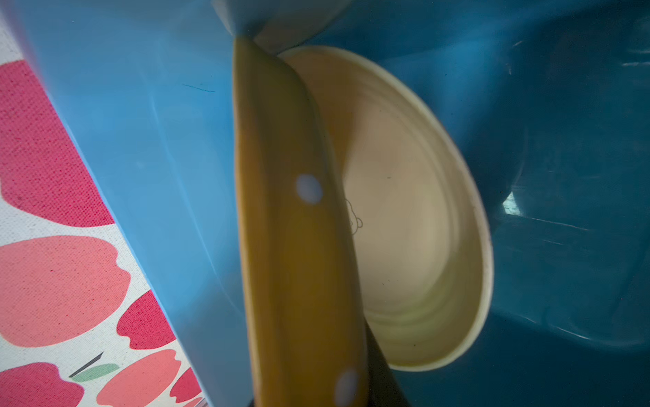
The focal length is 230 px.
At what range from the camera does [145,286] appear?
16.05 inches

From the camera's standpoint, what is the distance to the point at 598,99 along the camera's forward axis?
4.37 inches

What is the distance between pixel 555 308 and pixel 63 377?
0.645m

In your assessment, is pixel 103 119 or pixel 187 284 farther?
pixel 187 284

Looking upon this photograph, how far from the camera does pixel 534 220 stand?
0.480 ft

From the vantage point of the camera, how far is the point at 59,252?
0.961 ft

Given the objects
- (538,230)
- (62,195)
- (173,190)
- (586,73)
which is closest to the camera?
(586,73)

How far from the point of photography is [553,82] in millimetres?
118

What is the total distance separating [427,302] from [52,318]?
1.580 feet

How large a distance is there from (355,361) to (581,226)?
0.525 feet

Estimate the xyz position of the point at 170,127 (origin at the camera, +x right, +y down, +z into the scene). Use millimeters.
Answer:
(-128, -59, 191)

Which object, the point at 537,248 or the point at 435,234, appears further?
the point at 537,248

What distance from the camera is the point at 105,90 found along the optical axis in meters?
0.148

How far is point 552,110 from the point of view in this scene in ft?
0.403

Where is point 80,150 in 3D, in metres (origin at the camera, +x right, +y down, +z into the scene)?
(-0.170, -0.035, 0.162)

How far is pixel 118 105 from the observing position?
0.160 metres

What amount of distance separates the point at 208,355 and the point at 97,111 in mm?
192

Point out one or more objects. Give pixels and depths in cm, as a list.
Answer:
- pale yellow plate (415,230): 13.4 cm
